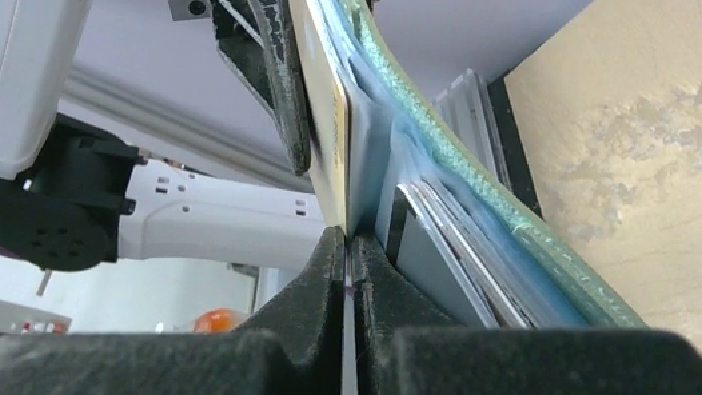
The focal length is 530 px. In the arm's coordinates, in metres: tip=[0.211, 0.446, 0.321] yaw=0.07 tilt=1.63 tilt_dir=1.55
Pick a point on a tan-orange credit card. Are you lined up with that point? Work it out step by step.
Tan-orange credit card: at (324, 91)
Going straight down, the gripper lands: below the picture
Offset right in the picture ≈ 0.028 m
Offset up in the picture ≈ 0.015 m
Picture right, in the arm's axes = (cos(yaw), sin(yaw)) = (cos(0.07), sin(0.07)) = (0.998, 0.070)
Picture up, in the arm's axes = (-sin(yaw), cos(yaw)) = (-0.070, 0.998)
Move = offset right · picture right + offset up · picture up = 0.028 · (0.998, 0.070) + 0.015 · (-0.070, 0.998) = (0.027, 0.017) m
Target = tip + move = (0.211, 0.446) + (0.027, 0.017) = (0.238, 0.463) m
Distance to move = √(0.027² + 0.017²) = 0.032 m
Lined up (within 0.02 m)? 0.032 ≥ 0.02, so no
